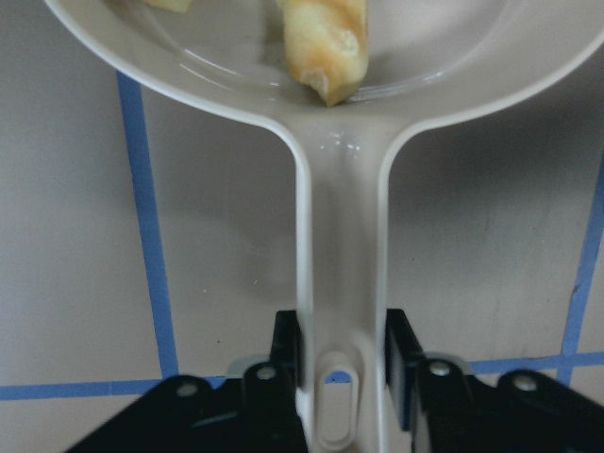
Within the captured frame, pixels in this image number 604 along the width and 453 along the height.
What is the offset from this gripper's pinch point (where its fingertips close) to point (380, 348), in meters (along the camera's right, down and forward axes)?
(0.013, 0.003, -0.010)

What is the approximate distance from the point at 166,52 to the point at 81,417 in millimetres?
213

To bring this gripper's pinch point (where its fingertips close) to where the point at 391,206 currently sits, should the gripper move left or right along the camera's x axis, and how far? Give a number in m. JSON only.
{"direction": "right", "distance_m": 0.031}

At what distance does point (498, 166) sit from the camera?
0.225 m

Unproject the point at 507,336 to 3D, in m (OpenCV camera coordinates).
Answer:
(0.117, 0.066, 0.260)

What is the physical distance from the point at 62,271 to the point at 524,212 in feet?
0.800

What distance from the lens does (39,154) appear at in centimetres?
20.7

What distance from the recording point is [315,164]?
0.152 meters

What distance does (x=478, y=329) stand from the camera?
257mm

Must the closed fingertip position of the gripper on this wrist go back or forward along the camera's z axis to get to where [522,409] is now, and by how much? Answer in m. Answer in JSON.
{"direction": "back", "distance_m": 0.060}

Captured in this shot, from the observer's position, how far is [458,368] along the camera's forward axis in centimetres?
11.0

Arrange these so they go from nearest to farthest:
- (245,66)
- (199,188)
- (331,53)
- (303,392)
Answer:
(303,392) → (331,53) → (245,66) → (199,188)

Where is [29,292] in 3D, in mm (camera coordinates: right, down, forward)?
(-146, 35, 230)

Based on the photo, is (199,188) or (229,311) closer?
(199,188)

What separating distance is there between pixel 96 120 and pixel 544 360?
0.282 metres

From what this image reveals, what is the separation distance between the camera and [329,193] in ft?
0.506

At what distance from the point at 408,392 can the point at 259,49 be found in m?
0.148

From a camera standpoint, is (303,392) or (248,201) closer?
(303,392)

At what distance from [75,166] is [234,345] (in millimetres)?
125

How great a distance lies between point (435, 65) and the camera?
0.657ft

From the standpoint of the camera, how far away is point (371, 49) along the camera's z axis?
0.197 metres

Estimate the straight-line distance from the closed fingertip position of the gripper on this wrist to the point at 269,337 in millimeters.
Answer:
99

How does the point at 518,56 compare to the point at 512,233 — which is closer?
the point at 518,56

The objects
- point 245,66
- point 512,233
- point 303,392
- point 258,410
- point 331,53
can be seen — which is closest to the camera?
point 258,410

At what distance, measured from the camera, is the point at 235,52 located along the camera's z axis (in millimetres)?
190

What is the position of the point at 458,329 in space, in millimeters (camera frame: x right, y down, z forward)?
(86, 61, 256)

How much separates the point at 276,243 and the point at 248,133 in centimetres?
5.8
